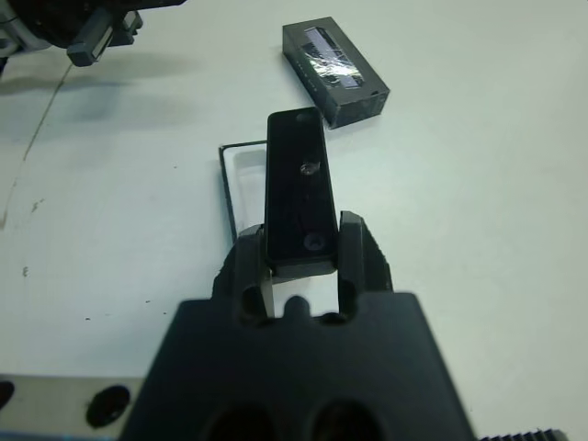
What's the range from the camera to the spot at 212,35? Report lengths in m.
about 0.283 m
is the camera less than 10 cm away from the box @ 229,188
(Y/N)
N
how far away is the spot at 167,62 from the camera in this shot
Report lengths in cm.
about 26.2 cm
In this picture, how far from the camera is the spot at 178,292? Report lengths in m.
about 0.180 m
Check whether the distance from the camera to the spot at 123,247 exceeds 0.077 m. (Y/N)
Y
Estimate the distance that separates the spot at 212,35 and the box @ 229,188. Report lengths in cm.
about 20.6 cm
